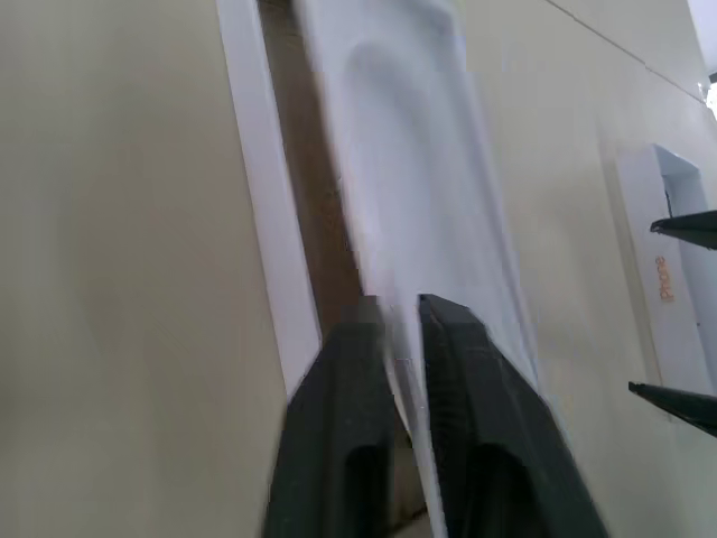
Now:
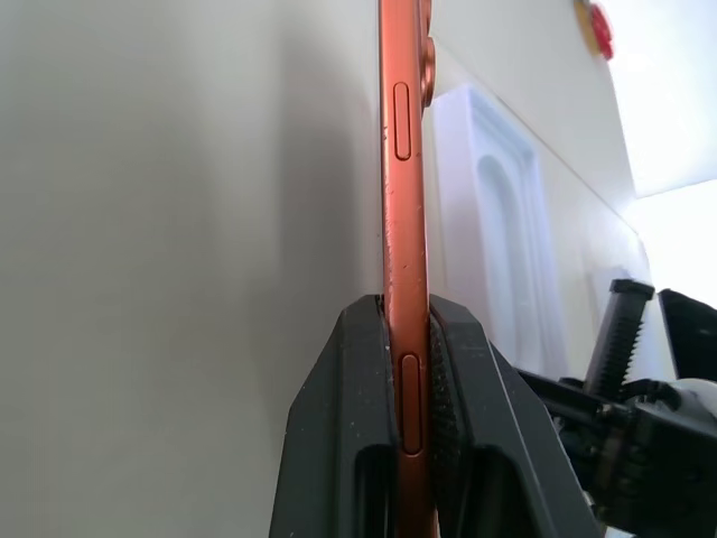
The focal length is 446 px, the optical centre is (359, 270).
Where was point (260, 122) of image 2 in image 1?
out of view
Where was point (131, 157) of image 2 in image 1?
out of view
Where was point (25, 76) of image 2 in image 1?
out of view
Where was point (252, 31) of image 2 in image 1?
out of view
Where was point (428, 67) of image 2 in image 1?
moved
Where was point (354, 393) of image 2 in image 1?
on the gripper
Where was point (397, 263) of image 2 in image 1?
moved
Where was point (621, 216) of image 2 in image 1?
[645, 86]
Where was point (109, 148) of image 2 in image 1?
out of view
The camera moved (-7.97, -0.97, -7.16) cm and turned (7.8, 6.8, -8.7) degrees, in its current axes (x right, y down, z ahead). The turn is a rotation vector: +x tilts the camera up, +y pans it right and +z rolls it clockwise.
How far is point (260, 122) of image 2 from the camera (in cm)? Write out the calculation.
Match in image 1: out of view, so can't triangulate
Depth ≈ 14.6 cm
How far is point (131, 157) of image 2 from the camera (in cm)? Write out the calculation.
Match in image 1: out of view, so can't triangulate
Depth ≈ 11.2 cm
